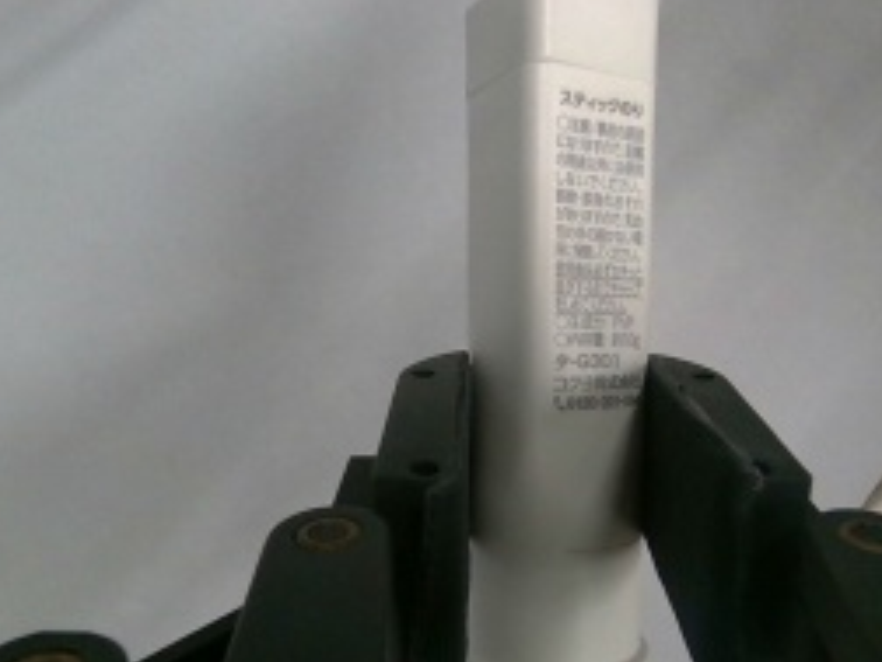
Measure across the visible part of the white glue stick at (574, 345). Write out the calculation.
Actual size ≈ 2.2 cm
Opposite edges: (470, 345), (642, 345)
Size in pixels = 642 - 470 = 172 px
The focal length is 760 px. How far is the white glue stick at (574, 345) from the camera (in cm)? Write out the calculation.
Distance = focal length × actual size / size in pixels = 760 × 2.2 / 172 = 9.7 cm
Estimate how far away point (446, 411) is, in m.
0.089
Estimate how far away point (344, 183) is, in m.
0.153
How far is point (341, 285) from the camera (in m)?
0.154
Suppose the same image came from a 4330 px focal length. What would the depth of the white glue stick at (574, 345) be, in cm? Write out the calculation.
Distance = focal length × actual size / size in pixels = 4330 × 2.2 / 172 = 55.4 cm
